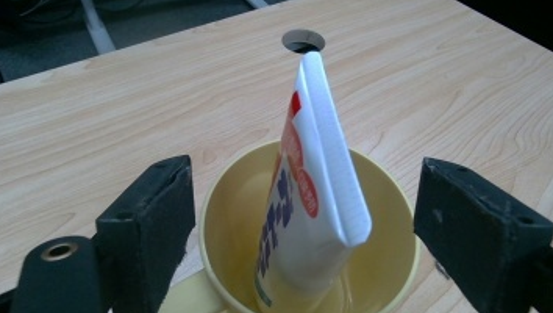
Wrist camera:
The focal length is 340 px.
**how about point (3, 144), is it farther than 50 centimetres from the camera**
No.

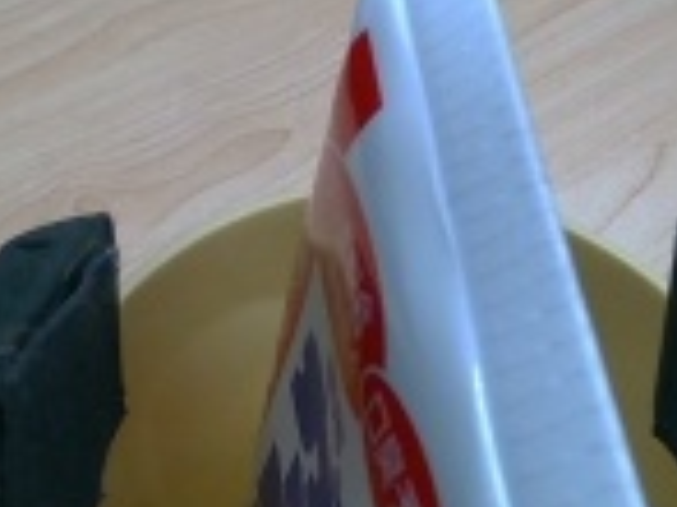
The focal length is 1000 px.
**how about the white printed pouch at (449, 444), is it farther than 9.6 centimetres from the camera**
No.

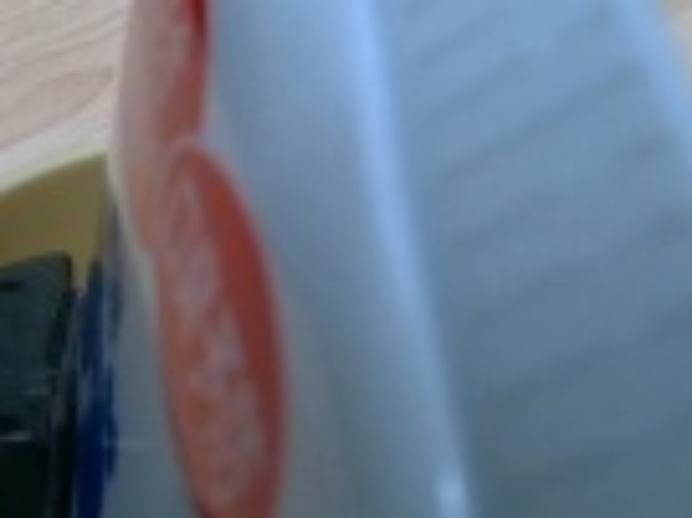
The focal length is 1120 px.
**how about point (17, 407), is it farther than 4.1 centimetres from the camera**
Yes.

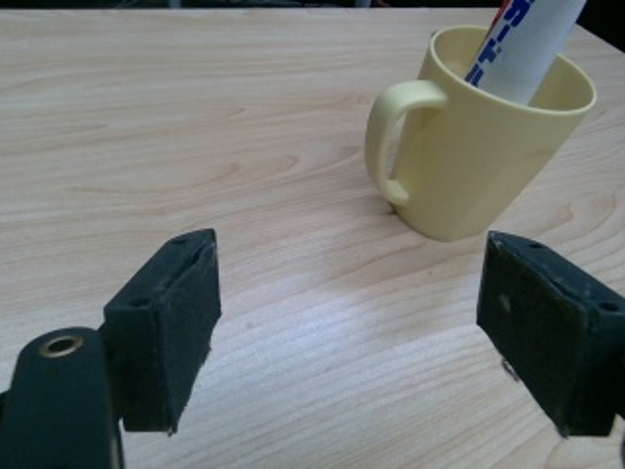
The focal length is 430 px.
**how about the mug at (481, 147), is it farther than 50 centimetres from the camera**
No.

